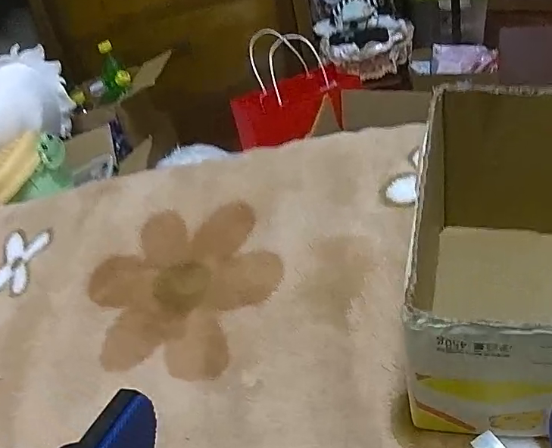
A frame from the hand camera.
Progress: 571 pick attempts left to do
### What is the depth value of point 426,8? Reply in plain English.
It's 132.3 cm away.

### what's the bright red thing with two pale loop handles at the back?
a gift or shopping bag

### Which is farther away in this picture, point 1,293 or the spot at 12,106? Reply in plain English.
Probably the spot at 12,106.

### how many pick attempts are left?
571 pick attempts

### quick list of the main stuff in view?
open cardboard boxes, flowered blanket, red bag, green bottle

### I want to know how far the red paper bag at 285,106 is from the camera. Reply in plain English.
Roughly 79.8 cm.

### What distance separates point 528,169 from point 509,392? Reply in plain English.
About 14.0 cm, straight-line.

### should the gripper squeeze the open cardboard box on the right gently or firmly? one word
gently

